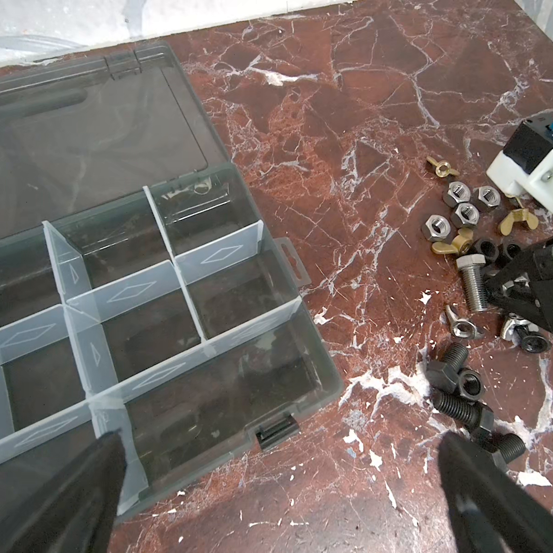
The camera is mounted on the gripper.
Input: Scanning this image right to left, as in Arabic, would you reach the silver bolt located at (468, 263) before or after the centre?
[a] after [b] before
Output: [b] before
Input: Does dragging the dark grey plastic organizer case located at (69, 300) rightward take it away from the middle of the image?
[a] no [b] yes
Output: [a] no
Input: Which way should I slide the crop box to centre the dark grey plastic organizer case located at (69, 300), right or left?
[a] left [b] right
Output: [a] left
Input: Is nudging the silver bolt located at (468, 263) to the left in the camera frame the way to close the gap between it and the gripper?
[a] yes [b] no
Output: [a] yes
